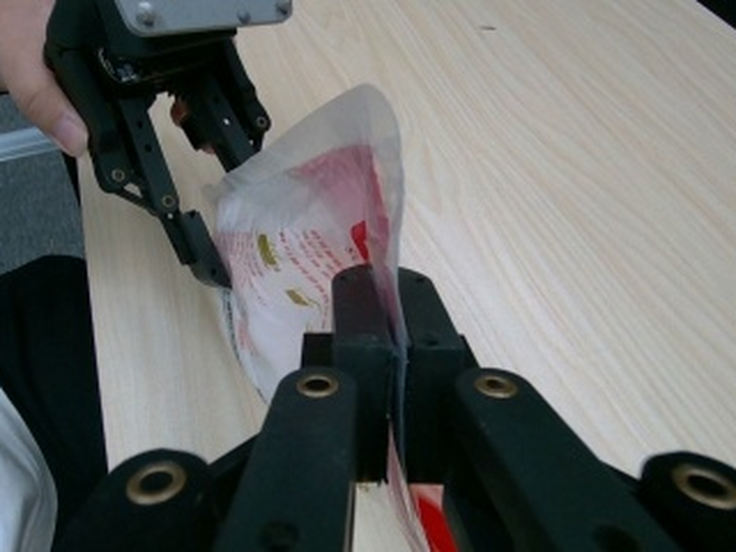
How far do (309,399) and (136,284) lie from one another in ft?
0.920

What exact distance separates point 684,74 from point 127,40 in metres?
0.455

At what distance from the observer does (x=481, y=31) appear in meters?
0.469

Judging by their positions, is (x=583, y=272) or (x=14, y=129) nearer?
(x=583, y=272)

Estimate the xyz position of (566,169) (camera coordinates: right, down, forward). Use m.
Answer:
(0.147, -0.079, 0.381)

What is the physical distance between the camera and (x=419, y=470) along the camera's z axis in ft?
0.267

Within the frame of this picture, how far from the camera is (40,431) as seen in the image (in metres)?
0.330

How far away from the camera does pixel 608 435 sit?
10.97 inches

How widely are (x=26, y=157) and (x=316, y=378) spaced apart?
4.621 feet

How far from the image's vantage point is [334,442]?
60 mm

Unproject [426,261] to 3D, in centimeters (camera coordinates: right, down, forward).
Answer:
(3.8, -1.0, 33.2)

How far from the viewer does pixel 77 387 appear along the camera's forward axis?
35.2 centimetres

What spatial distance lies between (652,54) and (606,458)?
0.371 m

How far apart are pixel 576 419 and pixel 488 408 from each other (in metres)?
0.244

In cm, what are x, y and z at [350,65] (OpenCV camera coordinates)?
(-1.6, -18.4, 43.6)

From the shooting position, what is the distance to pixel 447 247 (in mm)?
339

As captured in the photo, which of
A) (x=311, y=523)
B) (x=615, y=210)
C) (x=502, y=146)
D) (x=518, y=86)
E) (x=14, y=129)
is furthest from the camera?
(x=14, y=129)

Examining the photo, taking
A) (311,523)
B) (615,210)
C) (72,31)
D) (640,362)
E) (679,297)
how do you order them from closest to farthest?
(311,523)
(72,31)
(640,362)
(679,297)
(615,210)

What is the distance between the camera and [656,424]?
0.283 meters

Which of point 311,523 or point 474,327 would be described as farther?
point 474,327

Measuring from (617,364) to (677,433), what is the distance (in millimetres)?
45

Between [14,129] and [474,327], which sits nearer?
[474,327]

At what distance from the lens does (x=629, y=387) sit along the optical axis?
0.294m
